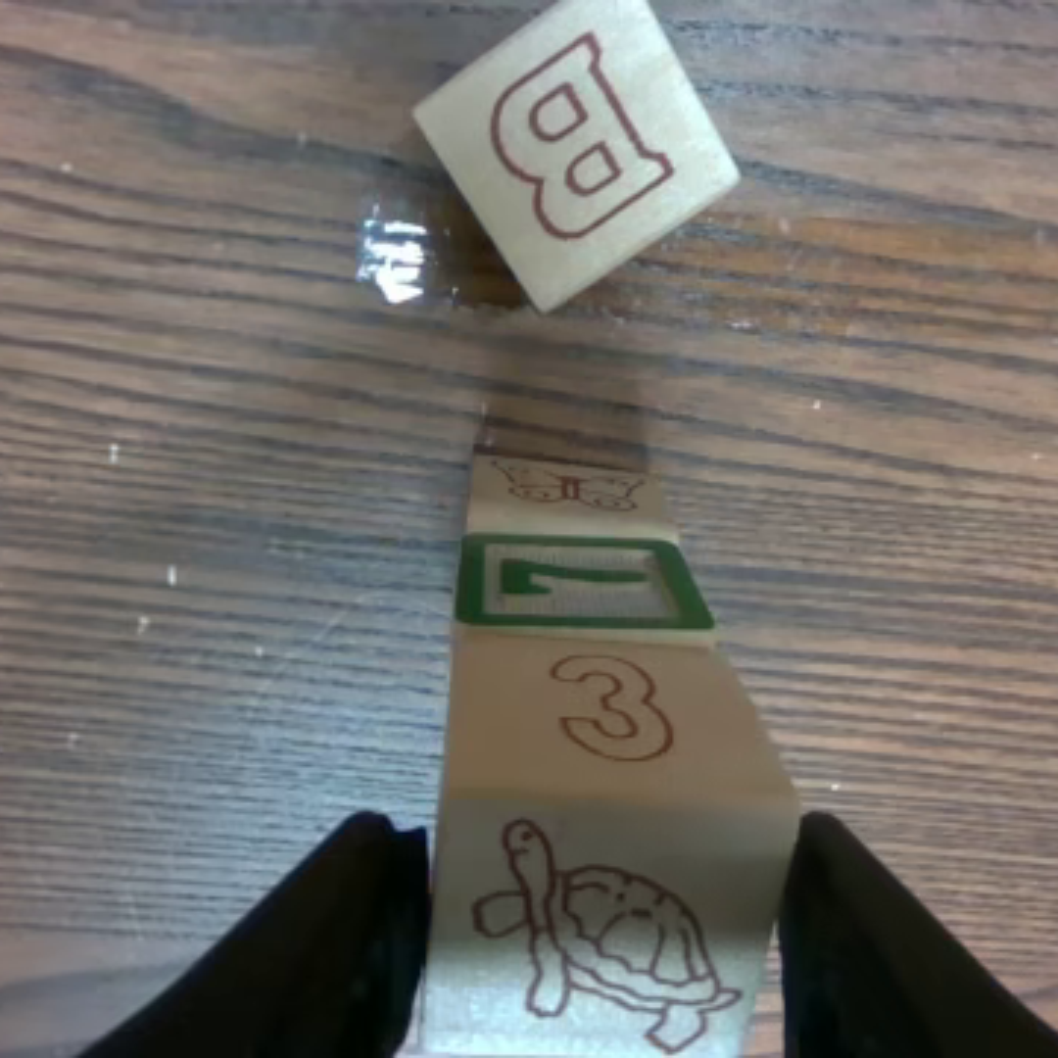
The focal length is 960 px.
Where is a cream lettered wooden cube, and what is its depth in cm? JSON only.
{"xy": [571, 130], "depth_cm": 11.4}
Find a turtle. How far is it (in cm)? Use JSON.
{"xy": [615, 936], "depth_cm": 8.1}
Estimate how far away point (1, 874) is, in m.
0.18
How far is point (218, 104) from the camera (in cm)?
13.8
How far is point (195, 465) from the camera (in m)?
0.16
